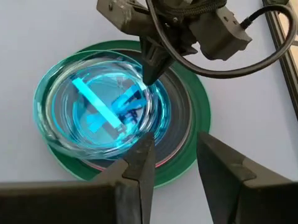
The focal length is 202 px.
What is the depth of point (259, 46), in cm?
48.2
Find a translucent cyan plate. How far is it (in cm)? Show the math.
Pixel: (97, 109)
Edge pixels: (34, 104), (170, 104)
Size in pixels = 170 − 34 = 136 px
Actual size ≈ 19.9 cm
Depth = focal length × actual size / size in pixels = 202 × 19.9 / 136 = 29.6 cm
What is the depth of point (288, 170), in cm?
34.1
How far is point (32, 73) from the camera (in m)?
0.345
